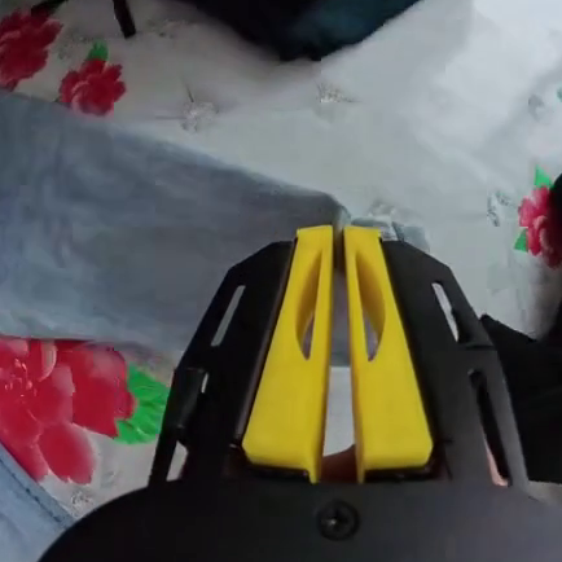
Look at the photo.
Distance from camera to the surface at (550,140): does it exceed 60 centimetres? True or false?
false
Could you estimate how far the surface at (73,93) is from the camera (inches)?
About 12 inches.
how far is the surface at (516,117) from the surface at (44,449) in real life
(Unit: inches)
~22 inches
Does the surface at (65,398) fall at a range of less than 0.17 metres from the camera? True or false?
false
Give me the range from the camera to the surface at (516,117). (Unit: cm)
That's 30 centimetres.
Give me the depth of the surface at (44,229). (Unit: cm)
The surface at (44,229) sits about 30 centimetres away.
